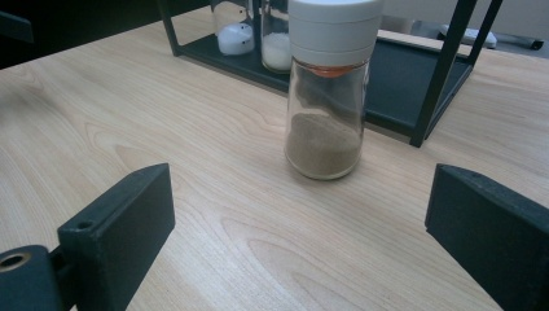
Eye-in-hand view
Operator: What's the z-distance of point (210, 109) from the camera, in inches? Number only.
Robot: 13.9
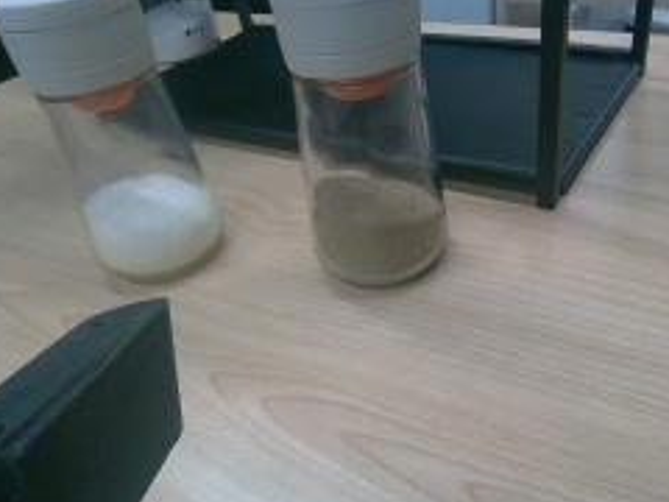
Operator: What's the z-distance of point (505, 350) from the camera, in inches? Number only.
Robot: 10.4
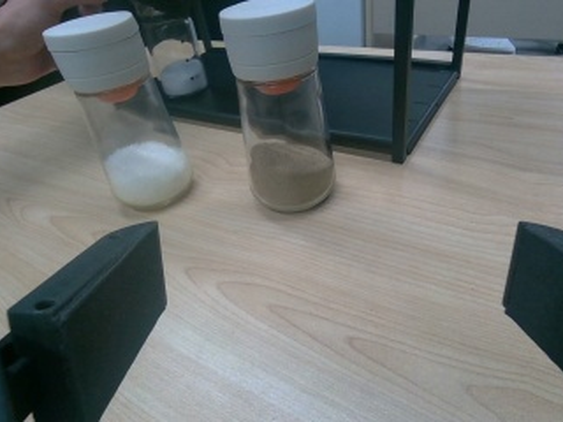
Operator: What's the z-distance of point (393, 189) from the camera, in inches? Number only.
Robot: 12.6
